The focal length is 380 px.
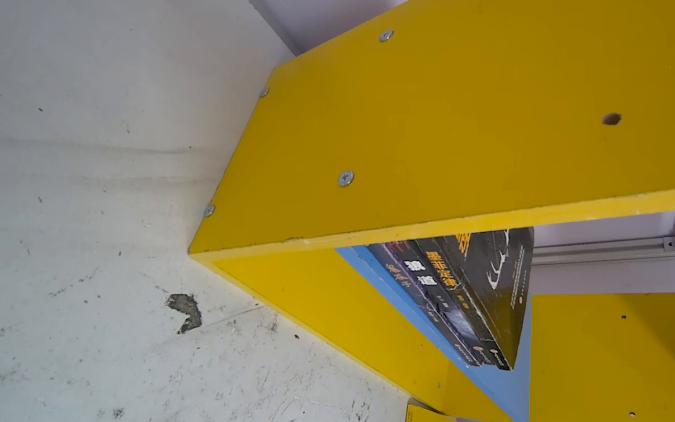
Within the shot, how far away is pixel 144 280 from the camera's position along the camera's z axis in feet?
0.867

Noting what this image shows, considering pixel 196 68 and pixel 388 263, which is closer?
pixel 388 263

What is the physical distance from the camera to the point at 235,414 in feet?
0.989

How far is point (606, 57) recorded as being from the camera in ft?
0.552

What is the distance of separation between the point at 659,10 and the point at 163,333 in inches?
12.83

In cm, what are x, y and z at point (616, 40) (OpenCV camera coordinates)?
(12.5, -7.1, 17.0)

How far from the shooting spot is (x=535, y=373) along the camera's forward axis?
54.4 cm

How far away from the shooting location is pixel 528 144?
0.546 feet

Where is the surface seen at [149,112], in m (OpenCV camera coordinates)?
(-0.134, -0.064, 0.289)

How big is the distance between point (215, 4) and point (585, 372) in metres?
0.620

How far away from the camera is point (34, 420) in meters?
0.206

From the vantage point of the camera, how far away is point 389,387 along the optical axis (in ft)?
1.606

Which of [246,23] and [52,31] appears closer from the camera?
[52,31]

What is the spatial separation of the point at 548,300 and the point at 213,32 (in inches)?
23.08

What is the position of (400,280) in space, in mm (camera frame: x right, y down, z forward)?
(42, 44, 247)

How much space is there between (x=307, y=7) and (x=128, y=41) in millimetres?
201

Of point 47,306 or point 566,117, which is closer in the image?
point 566,117

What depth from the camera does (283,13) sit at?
437mm

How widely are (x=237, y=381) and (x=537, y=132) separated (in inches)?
10.94

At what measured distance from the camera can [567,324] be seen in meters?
0.554

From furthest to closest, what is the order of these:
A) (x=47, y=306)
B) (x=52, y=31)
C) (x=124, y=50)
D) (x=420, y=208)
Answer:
1. (x=124, y=50)
2. (x=52, y=31)
3. (x=47, y=306)
4. (x=420, y=208)

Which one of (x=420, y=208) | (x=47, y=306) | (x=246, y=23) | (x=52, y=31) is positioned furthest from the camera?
(x=246, y=23)

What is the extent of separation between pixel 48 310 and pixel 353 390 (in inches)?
12.22
